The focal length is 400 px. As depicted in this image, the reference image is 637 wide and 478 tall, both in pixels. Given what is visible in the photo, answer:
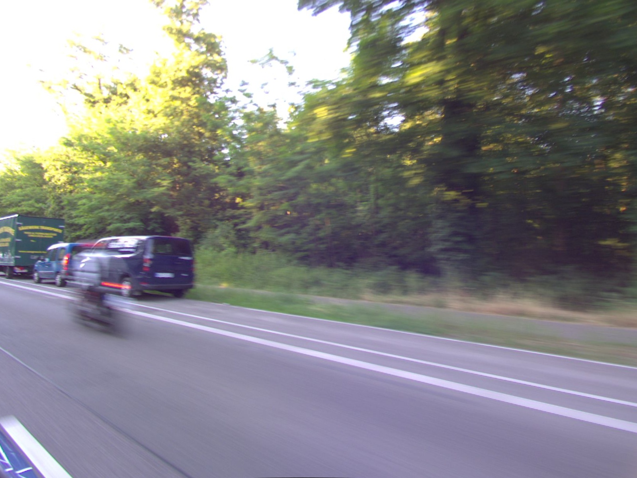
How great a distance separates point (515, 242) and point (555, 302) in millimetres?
7748

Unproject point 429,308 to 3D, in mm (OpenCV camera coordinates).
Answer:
(3187, 1945, 11535)

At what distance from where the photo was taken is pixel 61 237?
20.7 meters

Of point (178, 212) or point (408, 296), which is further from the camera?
point (178, 212)

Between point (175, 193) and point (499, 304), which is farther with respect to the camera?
point (175, 193)

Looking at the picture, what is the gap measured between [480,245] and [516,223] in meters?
7.71

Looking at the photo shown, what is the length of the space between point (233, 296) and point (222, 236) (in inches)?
388

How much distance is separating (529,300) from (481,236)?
3050mm

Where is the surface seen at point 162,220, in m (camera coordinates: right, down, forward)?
(-11.23, -1.27, 28.19)

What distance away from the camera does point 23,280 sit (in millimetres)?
20193

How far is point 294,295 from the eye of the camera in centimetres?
1161

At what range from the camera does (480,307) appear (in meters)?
10.8

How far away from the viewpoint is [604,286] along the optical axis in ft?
37.4

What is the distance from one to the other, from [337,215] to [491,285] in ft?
32.7

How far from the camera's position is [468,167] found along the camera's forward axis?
11.1m

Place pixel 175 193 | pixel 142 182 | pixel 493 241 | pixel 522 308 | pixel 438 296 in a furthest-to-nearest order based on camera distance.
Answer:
pixel 175 193 > pixel 142 182 > pixel 493 241 > pixel 438 296 > pixel 522 308

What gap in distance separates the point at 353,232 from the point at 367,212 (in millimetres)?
6976

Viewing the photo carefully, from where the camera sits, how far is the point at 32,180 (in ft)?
132

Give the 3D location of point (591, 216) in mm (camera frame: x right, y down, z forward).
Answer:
(10548, -850, 15708)

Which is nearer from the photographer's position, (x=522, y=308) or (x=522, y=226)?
(x=522, y=308)

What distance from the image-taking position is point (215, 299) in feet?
41.9

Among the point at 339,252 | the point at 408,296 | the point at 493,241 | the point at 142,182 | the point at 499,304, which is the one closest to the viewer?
the point at 499,304

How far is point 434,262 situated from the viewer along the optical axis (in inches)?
845
